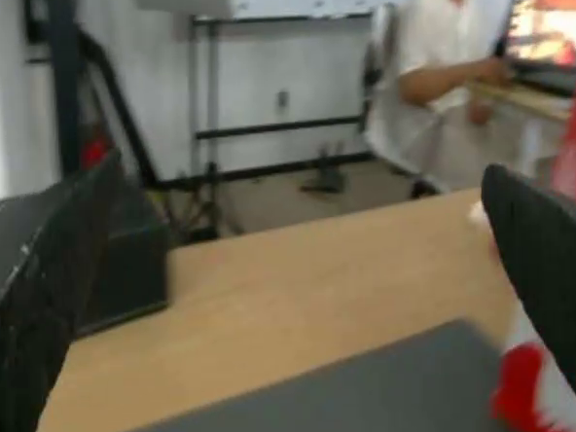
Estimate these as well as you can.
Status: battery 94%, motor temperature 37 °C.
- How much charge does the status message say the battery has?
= The battery is at 94%.
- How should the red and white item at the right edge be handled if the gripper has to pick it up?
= It's too blurry to tell what it's made of, so grip it gently and slowly until it's clear how firm it is.
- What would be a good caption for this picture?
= A gripper's view over a wooden tabletop, with someone in a light-coloured top in the background.
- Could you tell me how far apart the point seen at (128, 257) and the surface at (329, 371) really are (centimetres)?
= 24.1
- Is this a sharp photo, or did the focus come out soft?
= The photo is soft and blurry, with few crisp details anywhere.
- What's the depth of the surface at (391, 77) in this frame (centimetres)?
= 220.2
